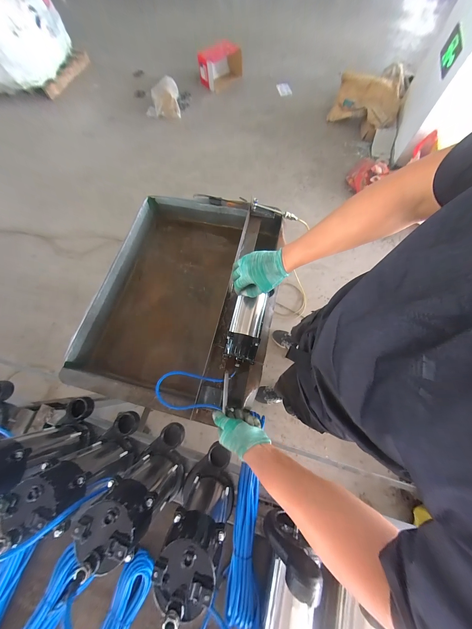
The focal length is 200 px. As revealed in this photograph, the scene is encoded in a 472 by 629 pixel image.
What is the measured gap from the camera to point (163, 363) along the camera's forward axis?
0.801 metres

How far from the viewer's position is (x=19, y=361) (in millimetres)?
1313

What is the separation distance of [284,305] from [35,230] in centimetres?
219.4

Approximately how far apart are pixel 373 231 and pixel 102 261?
6.085ft

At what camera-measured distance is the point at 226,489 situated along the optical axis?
446 mm

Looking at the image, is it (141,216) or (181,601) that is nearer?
(181,601)

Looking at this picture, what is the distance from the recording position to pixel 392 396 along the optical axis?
20.2 centimetres

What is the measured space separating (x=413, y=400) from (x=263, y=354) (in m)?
0.426

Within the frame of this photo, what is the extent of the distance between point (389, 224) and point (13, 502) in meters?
0.746

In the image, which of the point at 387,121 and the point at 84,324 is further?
the point at 387,121

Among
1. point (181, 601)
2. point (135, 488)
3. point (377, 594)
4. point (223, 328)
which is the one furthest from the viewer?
point (223, 328)

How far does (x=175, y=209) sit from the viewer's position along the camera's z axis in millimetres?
848

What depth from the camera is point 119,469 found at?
18.47 inches

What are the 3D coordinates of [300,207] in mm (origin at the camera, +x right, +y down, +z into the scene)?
(554, -921, 1748)

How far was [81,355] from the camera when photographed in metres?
0.696

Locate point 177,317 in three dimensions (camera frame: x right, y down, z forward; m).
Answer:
(-0.237, 0.013, 0.815)

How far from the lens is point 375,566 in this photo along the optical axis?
245 millimetres

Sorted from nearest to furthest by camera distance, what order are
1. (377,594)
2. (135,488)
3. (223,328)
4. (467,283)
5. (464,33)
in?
(467,283)
(377,594)
(135,488)
(223,328)
(464,33)

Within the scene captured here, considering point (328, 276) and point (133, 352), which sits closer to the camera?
point (133, 352)

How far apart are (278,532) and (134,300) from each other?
0.762 metres

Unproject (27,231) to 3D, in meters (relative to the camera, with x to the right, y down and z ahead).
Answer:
(-1.786, -0.709, 1.733)

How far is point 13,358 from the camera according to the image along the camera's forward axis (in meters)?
1.306

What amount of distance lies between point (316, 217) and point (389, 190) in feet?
5.609
